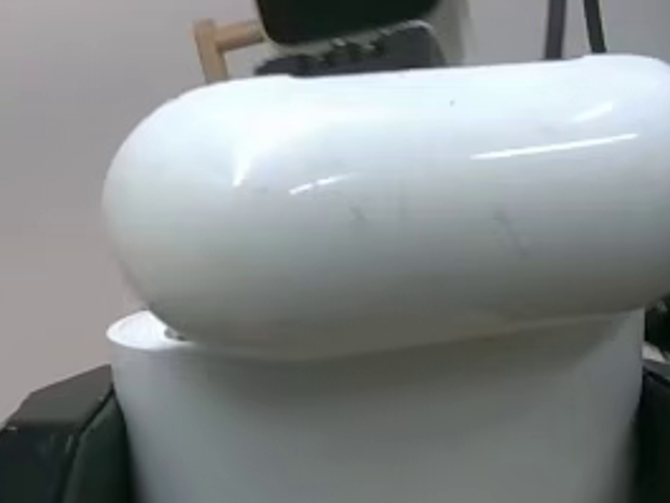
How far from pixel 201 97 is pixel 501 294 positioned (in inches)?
1.09

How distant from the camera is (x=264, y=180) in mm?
72

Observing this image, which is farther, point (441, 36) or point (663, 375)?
point (441, 36)

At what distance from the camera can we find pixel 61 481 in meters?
0.073

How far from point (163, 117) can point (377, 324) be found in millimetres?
23

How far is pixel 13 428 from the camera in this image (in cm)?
8.0

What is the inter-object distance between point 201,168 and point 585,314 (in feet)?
0.110

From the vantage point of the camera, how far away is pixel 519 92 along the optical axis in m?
0.079

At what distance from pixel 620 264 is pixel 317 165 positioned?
0.98 inches

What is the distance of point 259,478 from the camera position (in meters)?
0.085

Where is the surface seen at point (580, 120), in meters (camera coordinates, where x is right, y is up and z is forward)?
(0.019, 0.010, 0.077)

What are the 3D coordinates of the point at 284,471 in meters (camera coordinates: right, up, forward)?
(-0.004, -0.019, 0.085)

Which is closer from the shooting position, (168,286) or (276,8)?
(168,286)

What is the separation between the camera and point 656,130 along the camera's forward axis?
0.077 meters

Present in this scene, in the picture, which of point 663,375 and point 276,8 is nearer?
point 663,375

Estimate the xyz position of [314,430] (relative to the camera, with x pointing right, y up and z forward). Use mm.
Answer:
(-2, -16, 85)

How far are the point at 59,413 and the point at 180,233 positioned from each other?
0.075 ft

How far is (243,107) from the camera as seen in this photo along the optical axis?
75 mm

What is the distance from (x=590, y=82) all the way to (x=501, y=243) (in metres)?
0.016

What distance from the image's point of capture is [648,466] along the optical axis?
9.1 centimetres

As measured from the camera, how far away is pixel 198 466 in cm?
8.5
